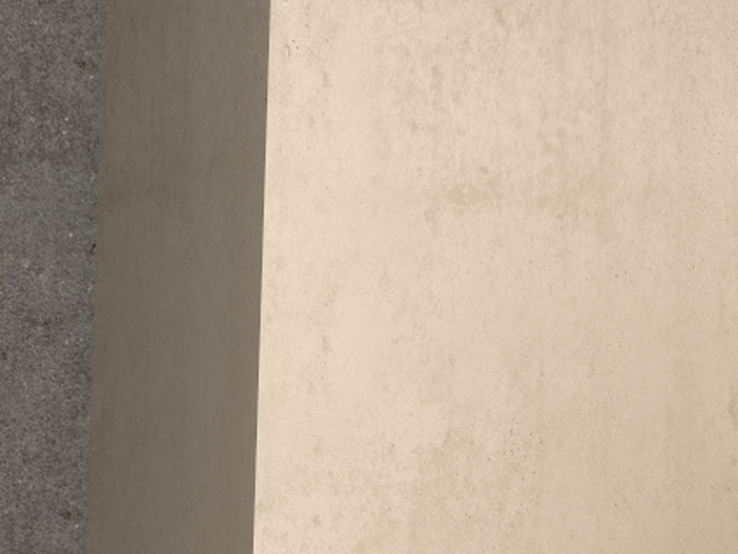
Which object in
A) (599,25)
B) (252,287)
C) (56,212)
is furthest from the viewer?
(56,212)

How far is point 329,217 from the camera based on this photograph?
114 inches

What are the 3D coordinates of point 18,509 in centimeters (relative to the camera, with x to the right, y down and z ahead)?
(-76, 51, 342)

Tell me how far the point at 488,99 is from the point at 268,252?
0.59 m

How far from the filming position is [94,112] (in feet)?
11.5

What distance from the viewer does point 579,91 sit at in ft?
10.6

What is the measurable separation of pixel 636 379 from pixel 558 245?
36cm

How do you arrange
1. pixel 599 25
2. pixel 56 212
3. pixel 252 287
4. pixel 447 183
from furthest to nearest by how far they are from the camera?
pixel 56 212, pixel 599 25, pixel 447 183, pixel 252 287

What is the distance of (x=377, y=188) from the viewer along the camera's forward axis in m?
2.96

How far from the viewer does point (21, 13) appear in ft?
11.3

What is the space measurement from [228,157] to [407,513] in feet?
2.51

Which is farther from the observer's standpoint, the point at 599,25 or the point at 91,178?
the point at 91,178

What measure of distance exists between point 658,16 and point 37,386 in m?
1.58

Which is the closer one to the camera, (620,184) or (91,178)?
(620,184)

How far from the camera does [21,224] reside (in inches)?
135

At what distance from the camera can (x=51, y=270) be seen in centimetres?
346

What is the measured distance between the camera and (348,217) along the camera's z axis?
293 cm

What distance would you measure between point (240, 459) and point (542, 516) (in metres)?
0.68

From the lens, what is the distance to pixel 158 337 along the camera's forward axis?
321 cm

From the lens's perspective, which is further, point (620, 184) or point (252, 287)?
point (620, 184)

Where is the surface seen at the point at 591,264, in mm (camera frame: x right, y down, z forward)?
(471, -26, 3236)

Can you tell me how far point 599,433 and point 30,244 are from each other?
130cm

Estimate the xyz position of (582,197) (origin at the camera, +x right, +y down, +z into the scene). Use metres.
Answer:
(0.45, -0.17, 3.22)
